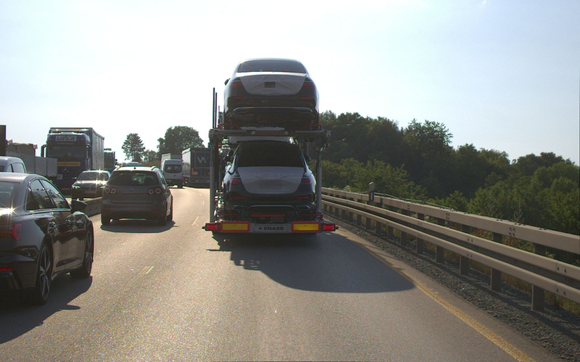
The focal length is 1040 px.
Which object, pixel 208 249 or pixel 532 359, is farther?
pixel 208 249

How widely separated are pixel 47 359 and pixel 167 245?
39.1ft

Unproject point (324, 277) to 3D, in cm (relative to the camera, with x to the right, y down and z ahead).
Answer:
(51, 140, 1450)

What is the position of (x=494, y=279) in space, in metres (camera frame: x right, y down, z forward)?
(2.92, 1.44, 14.67)

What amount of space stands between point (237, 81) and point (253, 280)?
251 inches

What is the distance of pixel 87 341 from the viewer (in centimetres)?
898

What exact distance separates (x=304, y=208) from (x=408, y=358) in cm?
1121

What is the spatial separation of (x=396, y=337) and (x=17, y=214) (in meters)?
3.87

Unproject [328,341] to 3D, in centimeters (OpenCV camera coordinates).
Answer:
(36, 144, 916)

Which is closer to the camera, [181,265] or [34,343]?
[34,343]

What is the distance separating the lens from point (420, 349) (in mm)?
8744

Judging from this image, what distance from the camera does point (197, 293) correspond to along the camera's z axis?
12368mm

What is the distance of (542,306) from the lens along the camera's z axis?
37.0ft

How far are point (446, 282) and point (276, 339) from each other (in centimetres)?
515

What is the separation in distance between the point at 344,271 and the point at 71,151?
158 ft

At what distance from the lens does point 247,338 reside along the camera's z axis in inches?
365

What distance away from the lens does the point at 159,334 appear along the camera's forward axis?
9.55 meters

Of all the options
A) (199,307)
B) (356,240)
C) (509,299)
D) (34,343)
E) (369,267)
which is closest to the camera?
(34,343)

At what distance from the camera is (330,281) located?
1405 centimetres

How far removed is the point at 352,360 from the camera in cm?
834

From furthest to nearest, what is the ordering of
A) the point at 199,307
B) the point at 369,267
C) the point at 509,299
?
the point at 369,267
the point at 509,299
the point at 199,307

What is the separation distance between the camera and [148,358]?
838cm
